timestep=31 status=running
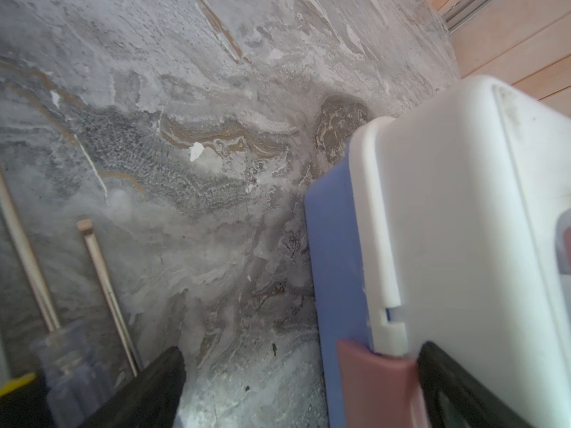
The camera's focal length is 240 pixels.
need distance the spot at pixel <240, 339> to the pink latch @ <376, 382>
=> A string stretched from the spot at pixel <240, 339> to the pink latch @ <376, 382> would measure 77 millimeters.
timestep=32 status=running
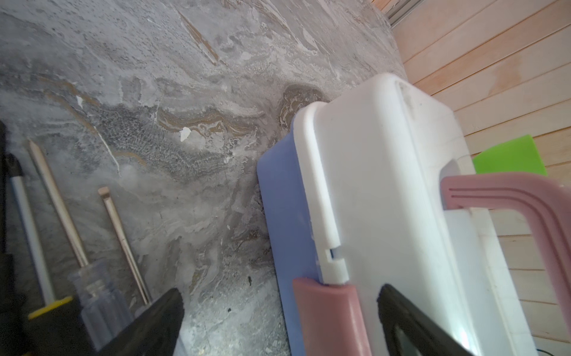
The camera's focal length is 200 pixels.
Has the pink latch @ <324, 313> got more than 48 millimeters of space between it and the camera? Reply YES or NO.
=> YES
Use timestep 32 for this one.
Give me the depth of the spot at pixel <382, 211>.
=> From where the picture was taken, the spot at pixel <382, 211> is about 97 millimeters away.
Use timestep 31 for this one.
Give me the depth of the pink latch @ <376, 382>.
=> In camera coordinates, the pink latch @ <376, 382> has a depth of 99 millimeters.
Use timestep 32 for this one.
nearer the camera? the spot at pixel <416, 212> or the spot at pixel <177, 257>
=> Comparing how far the spot at pixel <416, 212> and the spot at pixel <177, 257> are from the camera, the nearer is the spot at pixel <416, 212>.
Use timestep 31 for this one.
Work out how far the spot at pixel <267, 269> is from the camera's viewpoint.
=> The distance from the camera to the spot at pixel <267, 269> comes out to 160 millimeters.
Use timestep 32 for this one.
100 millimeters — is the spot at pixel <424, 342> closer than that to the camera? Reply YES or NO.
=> YES
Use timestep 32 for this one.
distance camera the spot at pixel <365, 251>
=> Measured from the camera, the spot at pixel <365, 251> is 103 millimeters away.
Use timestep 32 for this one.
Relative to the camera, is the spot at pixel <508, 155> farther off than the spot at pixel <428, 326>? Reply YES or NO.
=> YES
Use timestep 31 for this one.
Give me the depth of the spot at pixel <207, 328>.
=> By my estimate, the spot at pixel <207, 328> is 133 millimeters from the camera.
